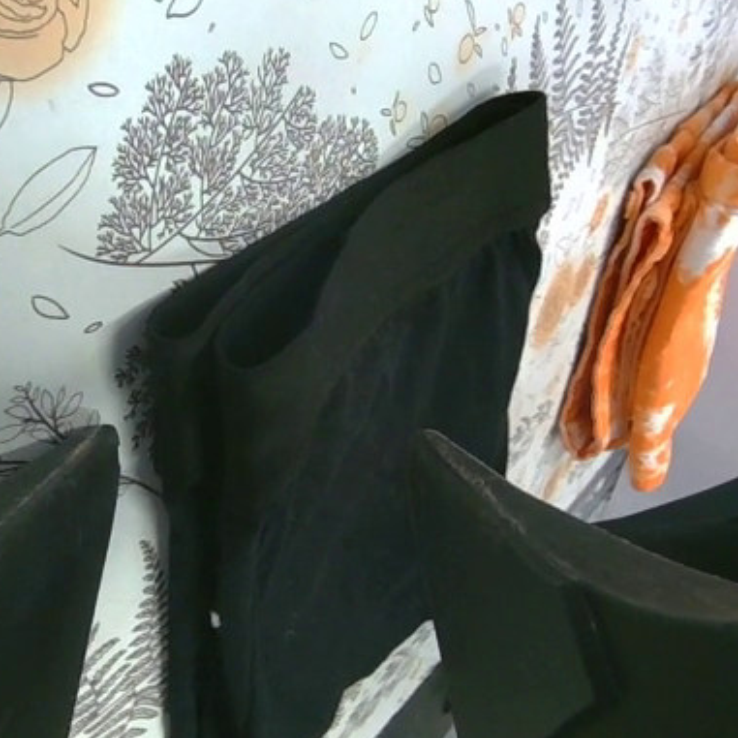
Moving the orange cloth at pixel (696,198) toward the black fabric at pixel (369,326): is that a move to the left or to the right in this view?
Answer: left
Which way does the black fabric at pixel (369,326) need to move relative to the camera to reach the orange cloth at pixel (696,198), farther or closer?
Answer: farther
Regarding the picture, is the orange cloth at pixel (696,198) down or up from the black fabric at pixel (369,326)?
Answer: up
